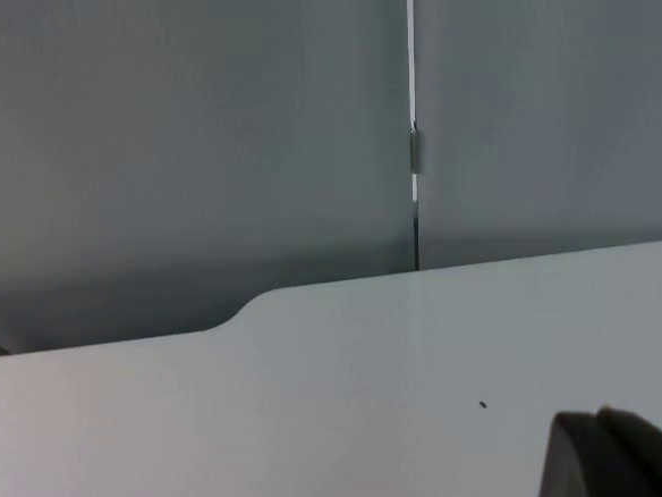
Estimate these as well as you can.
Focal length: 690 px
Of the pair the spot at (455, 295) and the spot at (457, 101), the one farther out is the spot at (455, 295).
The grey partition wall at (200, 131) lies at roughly forty-seven centimetres from the camera.
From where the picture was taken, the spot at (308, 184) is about fifty-two centimetres away.
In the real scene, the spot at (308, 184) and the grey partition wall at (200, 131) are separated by nine centimetres, point to point.
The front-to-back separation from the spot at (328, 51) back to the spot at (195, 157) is seven centimetres.
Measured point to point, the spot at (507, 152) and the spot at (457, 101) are six centimetres apart.
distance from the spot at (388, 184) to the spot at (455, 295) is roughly eleven centimetres
